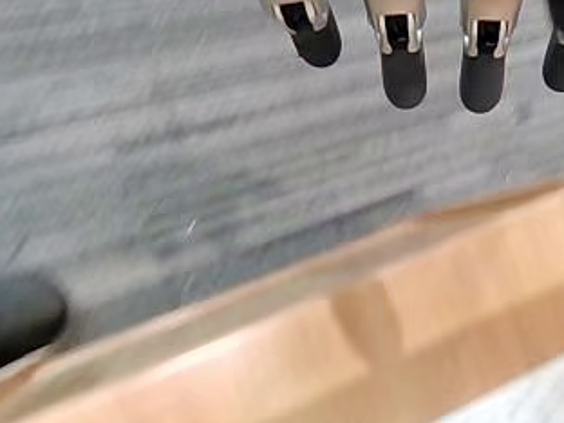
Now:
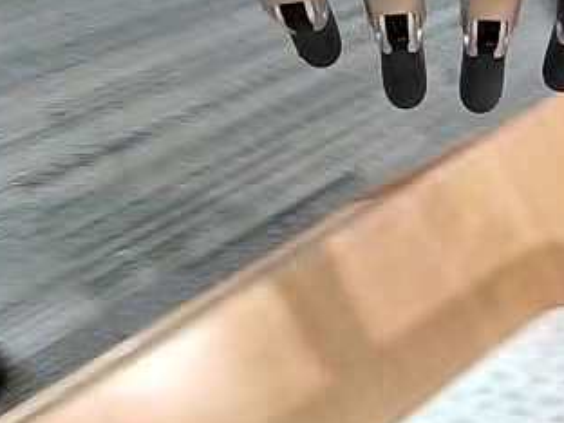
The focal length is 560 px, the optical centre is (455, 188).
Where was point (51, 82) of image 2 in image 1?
[159, 63]
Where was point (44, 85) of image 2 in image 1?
[152, 66]
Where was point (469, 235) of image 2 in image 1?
[512, 264]
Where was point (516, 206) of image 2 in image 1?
[561, 246]
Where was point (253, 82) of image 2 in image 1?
[334, 91]
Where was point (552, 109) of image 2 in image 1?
out of view
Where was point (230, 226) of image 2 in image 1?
[289, 221]
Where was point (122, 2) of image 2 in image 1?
[232, 2]
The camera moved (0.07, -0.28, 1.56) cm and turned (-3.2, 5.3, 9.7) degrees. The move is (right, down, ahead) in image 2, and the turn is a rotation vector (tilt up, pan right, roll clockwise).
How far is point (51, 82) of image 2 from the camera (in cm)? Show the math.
In image 1: (159, 63)
Lens distortion: small
Corrected for the turn = (159, 63) rotated by (3.2, -5.3, -9.7) degrees = (64, 82)
Parallax in x = 64 - 51 = 13 px
Pixels from centre = 64 - 455 = -391 px
Depth = (focal length * move right - pixels from centre * move ahead) / parallax = (560 * 0.07 - (-391) * 1.56) / 13 = (39.2 - (-609.96)) / 13 = 649.16 / 13 = 49.9 cm
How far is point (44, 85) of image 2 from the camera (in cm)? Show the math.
In image 1: (152, 66)
Lens distortion: small
Corrected for the turn = (152, 66) rotated by (3.2, -5.3, -9.7) degrees = (57, 86)
Parallax in x = 57 - 44 = 13 px
Pixels from centre = 57 - 455 = -398 px
Depth = (focal length * move right - pixels from centre * move ahead) / parallax = (560 * 0.07 - (-398) * 1.56) / 13 = (39.2 - (-620.88)) / 13 = 660.08 / 13 = 50.8 cm
